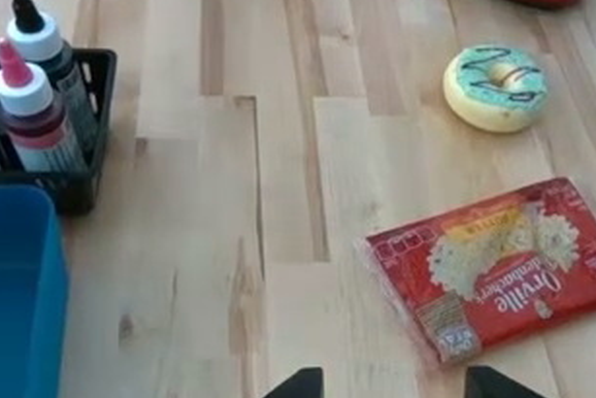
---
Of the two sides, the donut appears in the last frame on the right.
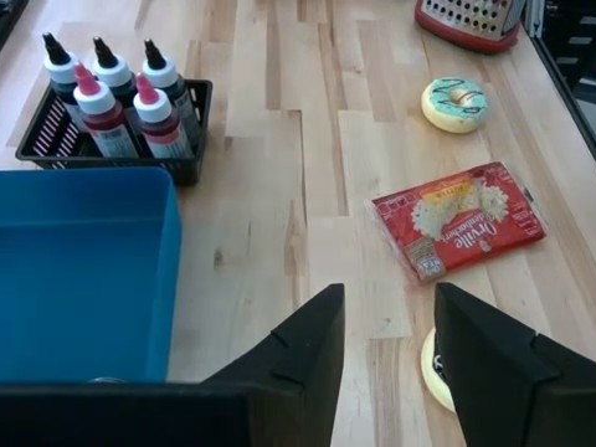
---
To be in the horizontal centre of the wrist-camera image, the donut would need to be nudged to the left.
